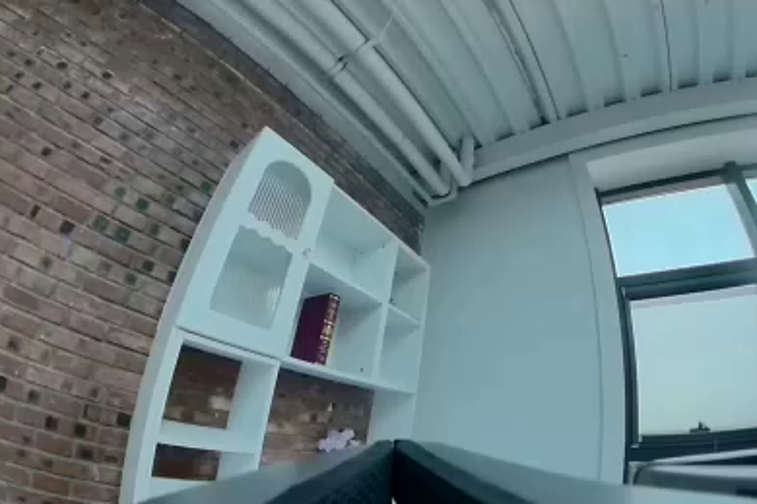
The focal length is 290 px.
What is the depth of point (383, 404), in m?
1.341
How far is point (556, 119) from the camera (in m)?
1.513
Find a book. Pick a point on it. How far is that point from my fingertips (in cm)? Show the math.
Where the fingertips would meet: pixel (407, 430), depth ~ 11.0 cm
Book: pixel (319, 313), depth ~ 104.6 cm
Ahead = object depth - fingertip depth = 104.6 - 11.0 = 93.6 cm
Right of the fingertips ~ -25.3 cm
Down from the fingertips ~ 1.0 cm
Straight-line distance = sqrt(ahead**2 + right**2 + down**2) = sqrt(93.6**2 + (-25.3)**2 + 1.0**2) = 97.0 cm
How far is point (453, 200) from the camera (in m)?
1.984
